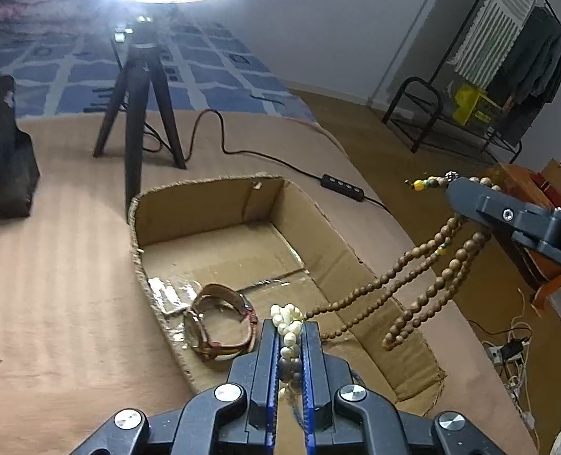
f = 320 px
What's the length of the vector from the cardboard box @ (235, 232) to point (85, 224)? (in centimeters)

15.9 centimeters

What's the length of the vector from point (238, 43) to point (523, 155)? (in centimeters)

268.6 centimeters

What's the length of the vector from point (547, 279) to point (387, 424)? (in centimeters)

160.9 centimeters

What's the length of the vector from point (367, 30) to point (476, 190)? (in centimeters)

190.4 centimeters

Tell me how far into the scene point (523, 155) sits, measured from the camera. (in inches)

90.0 inches

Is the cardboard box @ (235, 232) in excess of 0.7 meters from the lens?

no

